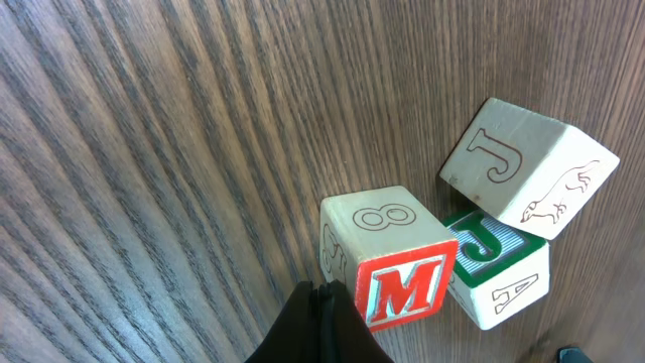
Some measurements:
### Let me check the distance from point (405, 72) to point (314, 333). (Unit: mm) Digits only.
72

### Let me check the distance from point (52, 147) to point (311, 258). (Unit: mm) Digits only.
79

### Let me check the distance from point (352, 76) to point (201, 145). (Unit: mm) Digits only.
44

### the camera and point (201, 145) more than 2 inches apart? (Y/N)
Y

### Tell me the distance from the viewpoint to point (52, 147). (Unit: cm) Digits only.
7.3

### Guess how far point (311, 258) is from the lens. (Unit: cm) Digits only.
11.5

